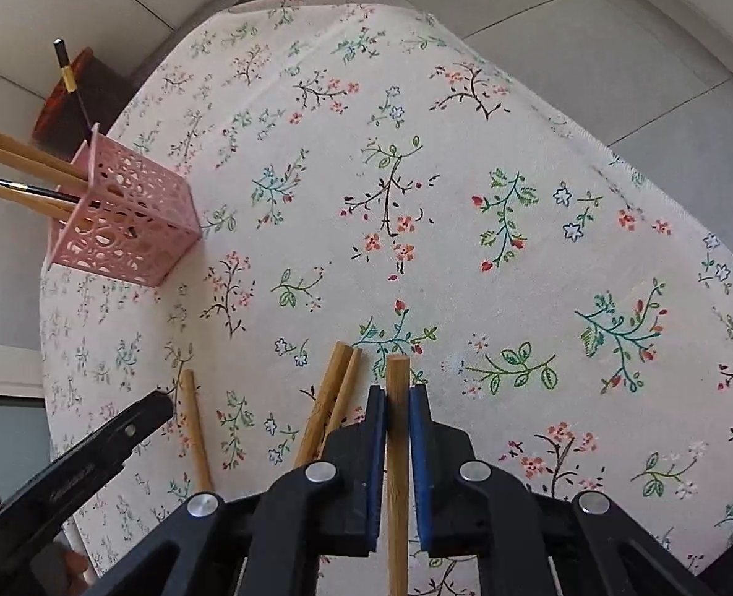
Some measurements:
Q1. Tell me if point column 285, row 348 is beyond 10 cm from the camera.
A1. yep

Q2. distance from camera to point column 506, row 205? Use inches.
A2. 7.0 in

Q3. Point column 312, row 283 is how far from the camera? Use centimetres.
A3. 21.6 cm

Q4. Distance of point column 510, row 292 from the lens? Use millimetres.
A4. 170 mm

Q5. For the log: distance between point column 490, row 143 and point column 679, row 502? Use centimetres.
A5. 21.1 cm

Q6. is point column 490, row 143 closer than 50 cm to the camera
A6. yep

